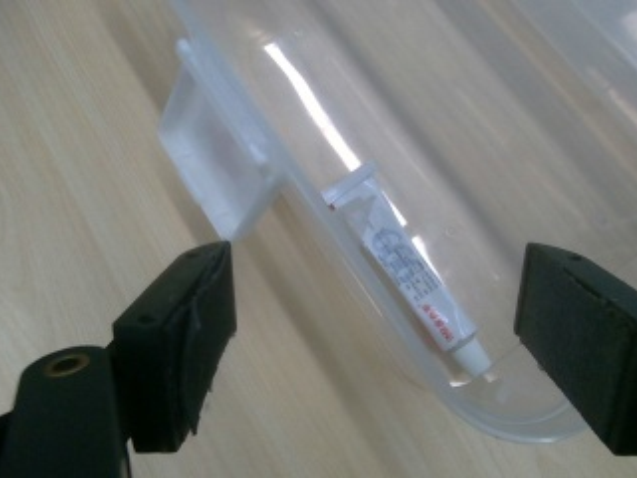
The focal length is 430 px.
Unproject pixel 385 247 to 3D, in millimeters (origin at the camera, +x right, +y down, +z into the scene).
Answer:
(36, 5, 233)

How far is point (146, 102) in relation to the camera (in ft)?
0.894

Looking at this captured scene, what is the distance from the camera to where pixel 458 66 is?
0.272 m

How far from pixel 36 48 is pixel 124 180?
4.45 inches

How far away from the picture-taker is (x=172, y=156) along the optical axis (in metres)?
0.206

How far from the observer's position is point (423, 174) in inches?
10.07

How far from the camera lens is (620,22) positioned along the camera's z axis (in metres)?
0.277

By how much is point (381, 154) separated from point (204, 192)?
0.112 m

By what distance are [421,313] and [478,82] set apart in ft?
0.502

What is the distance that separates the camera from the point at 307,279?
0.243 metres

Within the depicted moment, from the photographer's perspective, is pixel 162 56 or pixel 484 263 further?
pixel 162 56

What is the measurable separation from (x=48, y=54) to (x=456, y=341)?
0.305 meters

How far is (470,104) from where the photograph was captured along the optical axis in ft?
0.872

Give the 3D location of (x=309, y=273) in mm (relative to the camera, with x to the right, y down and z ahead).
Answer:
(-5, 20, 244)

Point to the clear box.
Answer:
[532, 150]

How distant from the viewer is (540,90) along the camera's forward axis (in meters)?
0.267

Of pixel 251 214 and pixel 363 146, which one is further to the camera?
pixel 363 146

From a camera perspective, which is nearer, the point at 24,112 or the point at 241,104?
the point at 241,104
